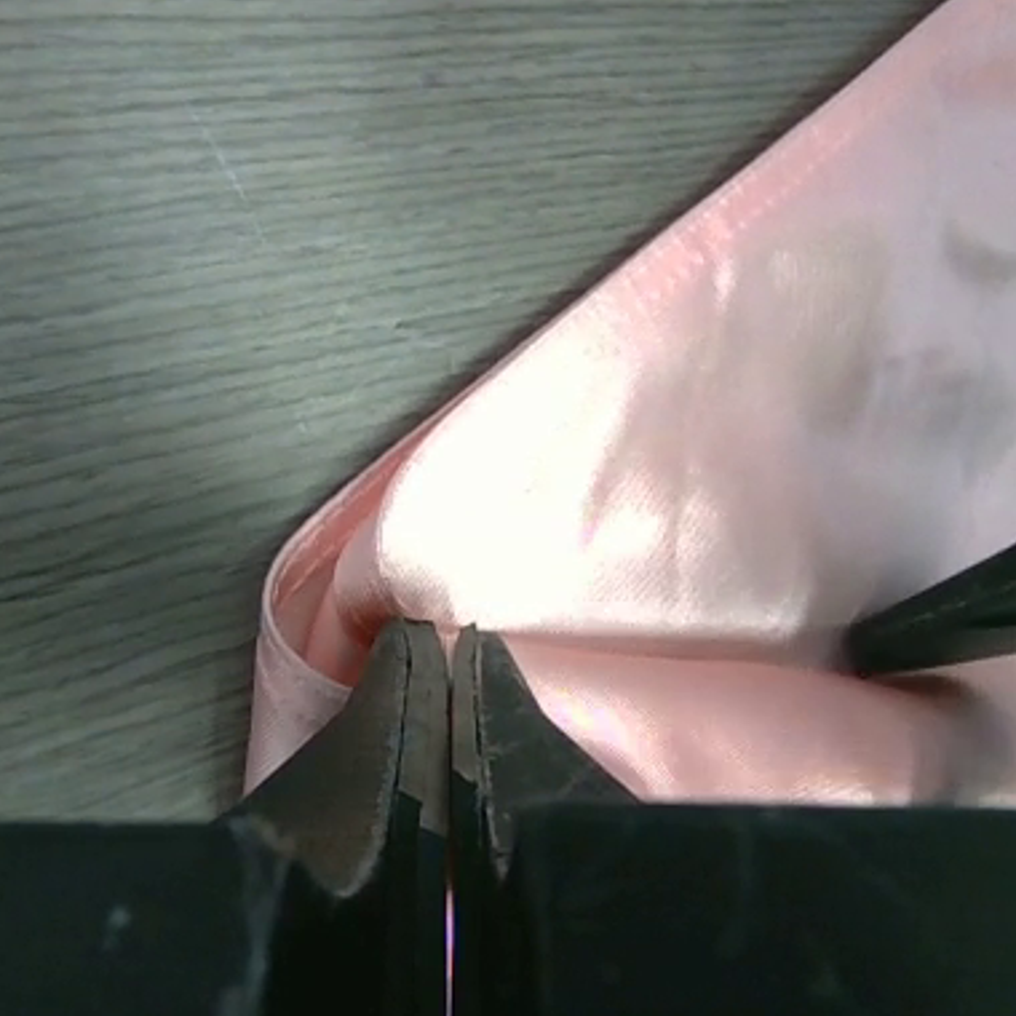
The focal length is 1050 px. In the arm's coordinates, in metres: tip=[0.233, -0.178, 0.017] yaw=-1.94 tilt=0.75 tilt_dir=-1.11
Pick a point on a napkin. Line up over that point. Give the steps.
Napkin: pixel (814, 463)
Spot straight below the gripper: (420, 632)
Gap right in the image ~ 0.080 m
Gap up in the image ~ 0.014 m
Image right, in the arm's axes = (cos(yaw), sin(yaw)) = (cos(-1.94), sin(-1.94)) = (-0.361, -0.933)
Image up, in the arm's axes = (-sin(yaw), cos(yaw)) = (0.933, -0.361)
Move = gap right * image right + gap up * image up = 0.080 * (-0.361, -0.933) + 0.014 * (0.933, -0.361) = (-0.016, -0.080) m
Goal = tip + move = (0.233, -0.178) + (-0.016, -0.080) = (0.217, -0.258) m
Distance to move = sqrt((-0.016)**2 + (-0.080)**2) = 0.082 m
Already lined up (within 0.02 m)? 0.082 >= 0.02, so no
